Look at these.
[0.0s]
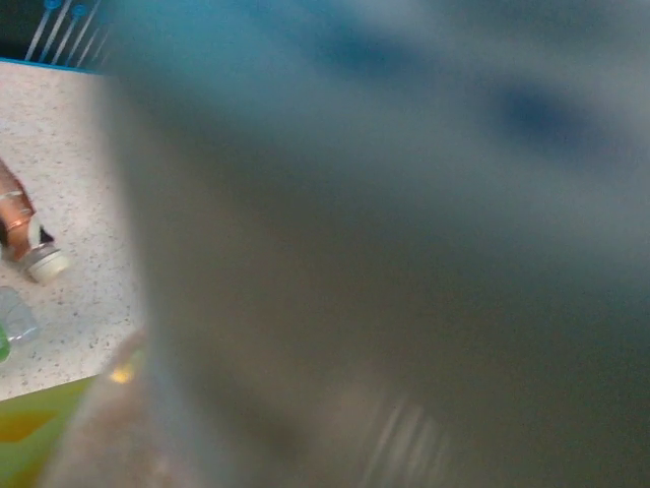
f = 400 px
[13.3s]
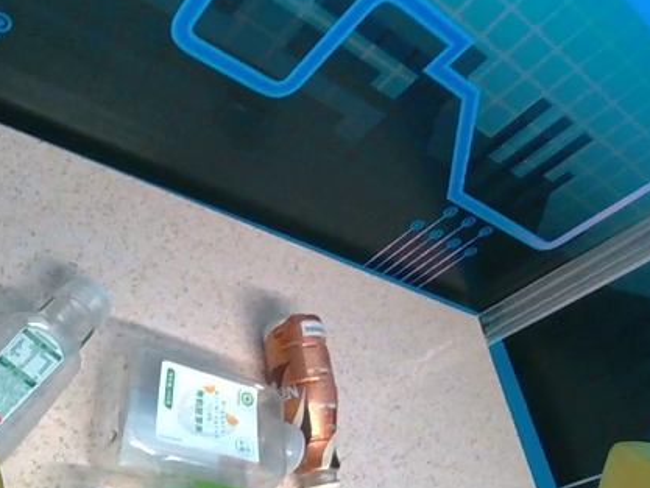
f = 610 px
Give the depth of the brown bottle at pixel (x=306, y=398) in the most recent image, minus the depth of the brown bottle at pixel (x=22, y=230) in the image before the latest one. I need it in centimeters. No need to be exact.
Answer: 16 centimeters
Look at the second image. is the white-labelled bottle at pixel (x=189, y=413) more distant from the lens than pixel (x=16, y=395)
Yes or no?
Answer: yes
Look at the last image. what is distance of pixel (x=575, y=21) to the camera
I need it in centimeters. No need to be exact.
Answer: 56 centimeters
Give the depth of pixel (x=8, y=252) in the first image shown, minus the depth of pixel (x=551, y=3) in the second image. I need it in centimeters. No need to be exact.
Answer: -17 centimeters
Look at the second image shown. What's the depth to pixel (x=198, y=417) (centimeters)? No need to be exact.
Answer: 43 centimeters
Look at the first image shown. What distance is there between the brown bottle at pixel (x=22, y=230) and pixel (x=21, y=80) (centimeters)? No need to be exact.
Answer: 27 centimeters
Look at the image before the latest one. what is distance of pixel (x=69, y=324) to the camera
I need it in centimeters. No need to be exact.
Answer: 38 centimeters
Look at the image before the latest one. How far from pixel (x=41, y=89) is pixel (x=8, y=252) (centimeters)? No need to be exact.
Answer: 27 centimeters
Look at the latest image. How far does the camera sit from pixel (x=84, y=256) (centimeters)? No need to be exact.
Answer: 50 centimeters
